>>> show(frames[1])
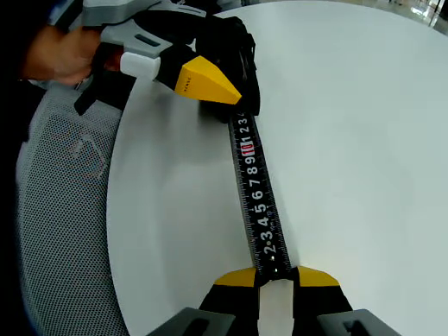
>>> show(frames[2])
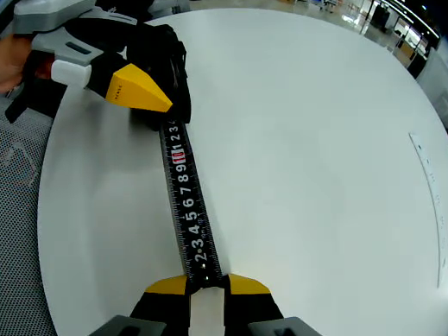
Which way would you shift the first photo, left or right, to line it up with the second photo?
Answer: left
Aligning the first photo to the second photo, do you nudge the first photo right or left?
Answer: left
